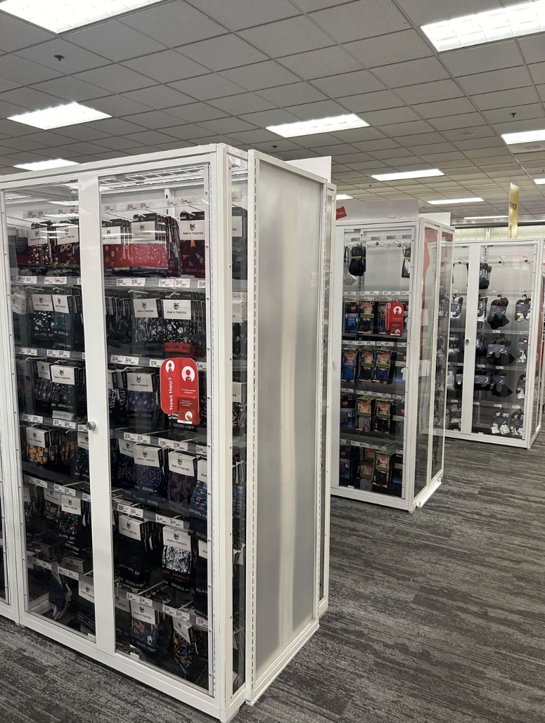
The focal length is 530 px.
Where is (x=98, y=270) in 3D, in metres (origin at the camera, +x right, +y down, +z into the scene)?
(-0.73, -0.39, 2.22)

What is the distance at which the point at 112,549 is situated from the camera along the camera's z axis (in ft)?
7.72

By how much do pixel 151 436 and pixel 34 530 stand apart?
3.29 feet

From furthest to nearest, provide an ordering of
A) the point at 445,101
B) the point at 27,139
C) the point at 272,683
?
1. the point at 27,139
2. the point at 445,101
3. the point at 272,683

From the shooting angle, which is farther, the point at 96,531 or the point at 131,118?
the point at 131,118

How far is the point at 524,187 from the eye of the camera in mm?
10857

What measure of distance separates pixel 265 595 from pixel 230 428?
83cm

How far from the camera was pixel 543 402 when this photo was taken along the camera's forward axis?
8.35m

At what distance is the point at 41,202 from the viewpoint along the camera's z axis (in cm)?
255

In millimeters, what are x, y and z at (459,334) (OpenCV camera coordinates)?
(2326, -341, 6565)

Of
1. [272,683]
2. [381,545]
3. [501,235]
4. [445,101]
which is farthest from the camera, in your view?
[501,235]

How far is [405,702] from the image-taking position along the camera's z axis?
7.43ft

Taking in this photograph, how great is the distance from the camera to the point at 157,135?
7.77 metres

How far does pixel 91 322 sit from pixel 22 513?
1129mm

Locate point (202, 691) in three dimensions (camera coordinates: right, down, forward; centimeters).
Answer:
(-28, 134, 215)

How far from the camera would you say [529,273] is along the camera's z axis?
20.1 ft

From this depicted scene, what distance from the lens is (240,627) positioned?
216 centimetres

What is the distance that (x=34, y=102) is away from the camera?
6.39m

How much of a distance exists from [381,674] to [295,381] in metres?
1.41

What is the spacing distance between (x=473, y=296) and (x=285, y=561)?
4869 millimetres

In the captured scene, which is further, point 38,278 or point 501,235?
point 501,235

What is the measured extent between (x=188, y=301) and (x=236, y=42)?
3682 mm

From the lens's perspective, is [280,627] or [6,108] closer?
[280,627]
